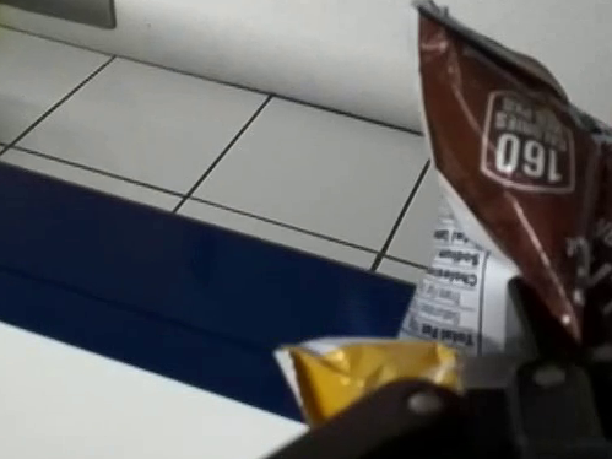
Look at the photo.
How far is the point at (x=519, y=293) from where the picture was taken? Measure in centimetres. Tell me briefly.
Along the camera's viewing axis, the point at (x=519, y=293) is 15.1 centimetres out.
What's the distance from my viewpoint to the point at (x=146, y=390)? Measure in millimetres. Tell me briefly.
The point at (x=146, y=390) sits 297 millimetres from the camera.
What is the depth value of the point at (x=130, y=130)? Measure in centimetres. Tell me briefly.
The point at (x=130, y=130) is at a depth of 97.8 centimetres.
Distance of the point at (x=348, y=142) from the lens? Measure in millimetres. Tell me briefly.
Seen from the camera, the point at (x=348, y=142) lies at a depth of 976 millimetres.
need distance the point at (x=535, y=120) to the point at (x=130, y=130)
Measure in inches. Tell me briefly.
The distance of the point at (x=535, y=120) from the point at (x=130, y=130) is about 33.8 inches.
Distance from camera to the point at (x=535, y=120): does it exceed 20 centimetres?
Nope.
